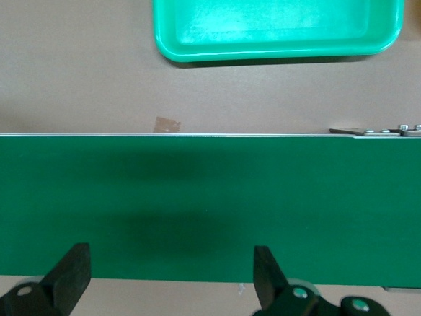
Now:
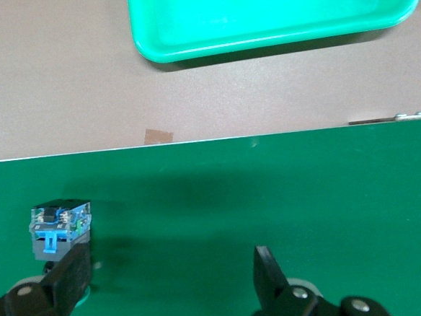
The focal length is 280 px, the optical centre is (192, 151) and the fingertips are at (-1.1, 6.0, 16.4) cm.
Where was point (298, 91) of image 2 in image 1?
[291, 98]
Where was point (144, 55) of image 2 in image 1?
[163, 53]
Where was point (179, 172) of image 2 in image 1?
[188, 160]
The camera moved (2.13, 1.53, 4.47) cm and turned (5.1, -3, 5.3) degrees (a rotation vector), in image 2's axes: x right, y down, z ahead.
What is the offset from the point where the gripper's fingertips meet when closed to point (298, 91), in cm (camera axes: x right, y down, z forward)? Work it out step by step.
Same point in image 1: (291, 98)
Lens distortion: small
Corrected for the turn = (291, 98) rotated by (-5.1, 3, -5.3) degrees = (302, 113)
Shift in y = 113 - 91 = 22 px
Pixels from centre = 113 - 151 = -38 px
Depth = (focal length * move down - pixels from centre * move ahead) / shift = (280 * 1.53 - (-38) * 4.47) / 22 = (428.4 - (-169.86)) / 22 = 598.26 / 22 = 27.2 cm
Right of the camera = (x - centre x) * depth / focal length = (298 - 192) * 27.2 / 280 = 10.3 cm
Down from the camera = (y - centre y) * depth / focal length = (91 - 151) * 27.2 / 280 = -5.8 cm
Offset = (right, down, depth) - fingertips = (10.3, -5.8, 27.2) - (-1.1, 6.0, 16.4) = (11.4, -11.8, 10.8) cm
Between the fingers? no
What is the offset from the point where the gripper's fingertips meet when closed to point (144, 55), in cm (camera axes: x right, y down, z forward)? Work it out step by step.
Same point in image 1: (163, 53)
Lens distortion: small
Corrected for the turn = (163, 53) rotated by (-5.1, 3, -5.3) degrees = (171, 83)
Shift in y = 83 - 55 = 28 px
Pixels from centre = 83 - 151 = -68 px
Depth = (focal length * move down - pixels from centre * move ahead) / shift = (280 * 1.53 - (-68) * 4.47) / 28 = (428.4 - (-303.96)) / 28 = 732.36 / 28 = 26.2 cm
Right of the camera = (x - centre x) * depth / focal length = (144 - 192) * 26.2 / 280 = -4.5 cm
Down from the camera = (y - centre y) * depth / focal length = (55 - 151) * 26.2 / 280 = -9.0 cm
Offset = (right, down, depth) - fingertips = (-4.5, -9.0, 26.2) - (-1.1, 6.0, 16.4) = (-3.4, -15.0, 9.8) cm
Between the fingers? no
